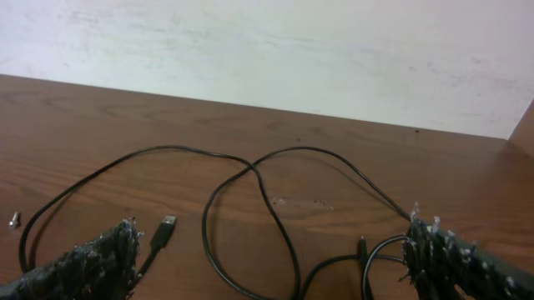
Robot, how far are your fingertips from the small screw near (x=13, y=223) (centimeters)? 32.2 cm away.
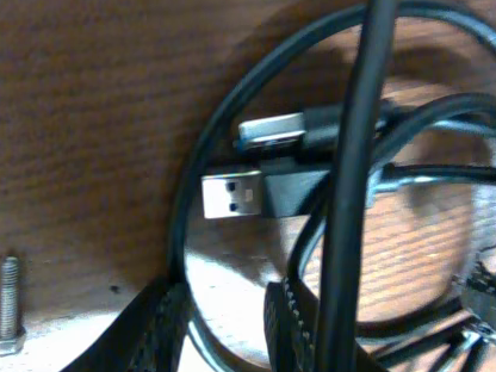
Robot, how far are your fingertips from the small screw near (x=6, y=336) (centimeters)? 5.0 cm away.
